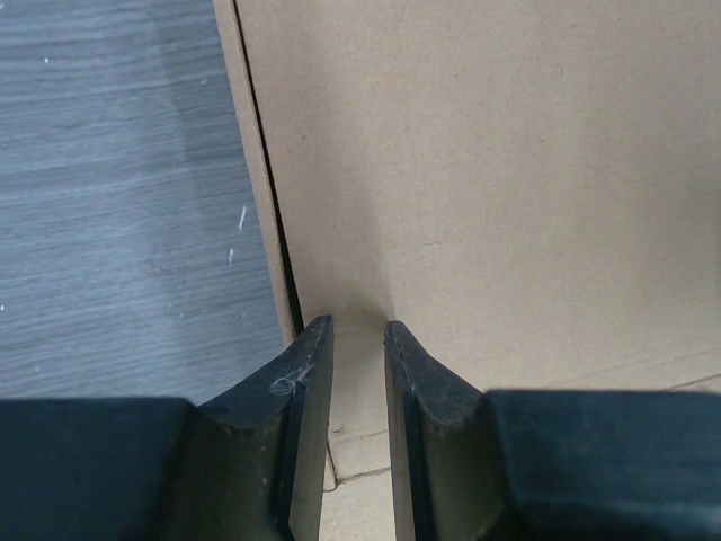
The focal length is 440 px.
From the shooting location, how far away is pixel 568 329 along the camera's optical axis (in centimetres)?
19.6

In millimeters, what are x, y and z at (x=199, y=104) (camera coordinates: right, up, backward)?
(-67, 70, -182)

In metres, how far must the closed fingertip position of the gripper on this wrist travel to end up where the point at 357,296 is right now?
0.030

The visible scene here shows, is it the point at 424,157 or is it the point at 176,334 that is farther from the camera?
the point at 176,334

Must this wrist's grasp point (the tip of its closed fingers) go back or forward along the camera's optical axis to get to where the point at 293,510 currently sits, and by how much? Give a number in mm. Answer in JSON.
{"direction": "back", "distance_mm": 73}

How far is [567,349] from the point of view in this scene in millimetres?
197

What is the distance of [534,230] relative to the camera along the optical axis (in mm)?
189

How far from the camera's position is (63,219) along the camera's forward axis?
0.182 m

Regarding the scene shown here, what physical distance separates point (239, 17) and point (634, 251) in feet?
0.618

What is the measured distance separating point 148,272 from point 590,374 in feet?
0.662

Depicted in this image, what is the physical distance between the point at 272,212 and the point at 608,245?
14.7cm

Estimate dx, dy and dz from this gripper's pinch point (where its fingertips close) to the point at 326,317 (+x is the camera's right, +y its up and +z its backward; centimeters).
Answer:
(-1.0, 0.2, -0.3)

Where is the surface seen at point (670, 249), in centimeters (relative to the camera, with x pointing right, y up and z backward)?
(13.9, 1.0, -19.6)

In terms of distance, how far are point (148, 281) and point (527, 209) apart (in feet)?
0.552

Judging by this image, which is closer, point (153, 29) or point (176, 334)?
point (153, 29)

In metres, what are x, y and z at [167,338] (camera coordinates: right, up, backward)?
(-0.089, -0.030, -0.201)

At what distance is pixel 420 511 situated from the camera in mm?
74

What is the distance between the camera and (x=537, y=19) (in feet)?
0.569

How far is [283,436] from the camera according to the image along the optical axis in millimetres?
69

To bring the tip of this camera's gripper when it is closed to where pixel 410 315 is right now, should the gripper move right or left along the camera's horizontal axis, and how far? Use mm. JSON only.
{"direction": "right", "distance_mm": 23}

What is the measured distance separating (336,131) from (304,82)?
0.81 inches

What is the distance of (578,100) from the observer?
18.1 centimetres

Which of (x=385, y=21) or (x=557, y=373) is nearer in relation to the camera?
(x=385, y=21)

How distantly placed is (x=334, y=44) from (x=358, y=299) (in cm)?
9.6

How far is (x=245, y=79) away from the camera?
0.522 ft
